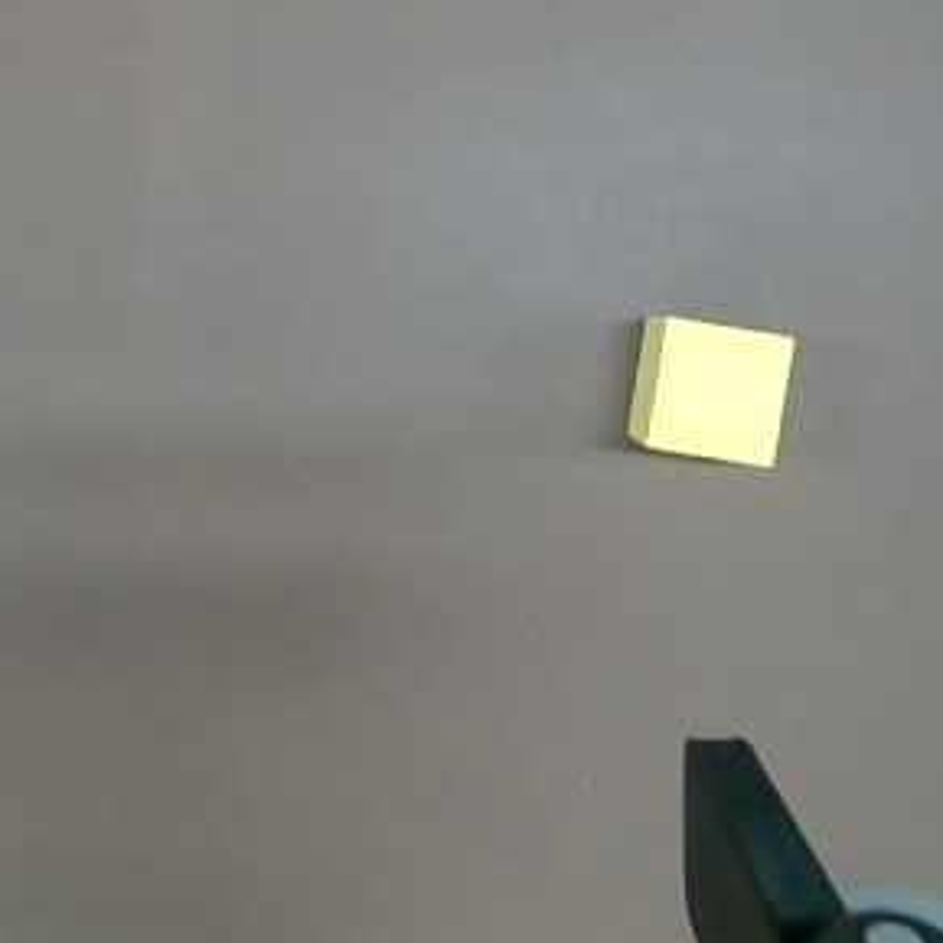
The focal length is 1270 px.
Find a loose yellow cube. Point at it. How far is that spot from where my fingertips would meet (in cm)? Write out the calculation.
Where the fingertips would meet: pixel (312, 765), depth ~ 16.4 cm
Loose yellow cube: pixel (712, 393), depth ~ 58.6 cm
Forward = object depth - fingertip depth = 58.6 - 16.4 = 42.2 cm
Right of the fingertips ~ 15.8 cm
Down from the fingertips ~ -1.9 cm
Distance = sqrt(forward**2 + right**2 + down**2) = sqrt(42.2**2 + 15.8**2 + (-1.9)**2) = 45.1 cm
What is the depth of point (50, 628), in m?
0.659
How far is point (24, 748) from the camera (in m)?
0.660
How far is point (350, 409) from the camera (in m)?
0.652
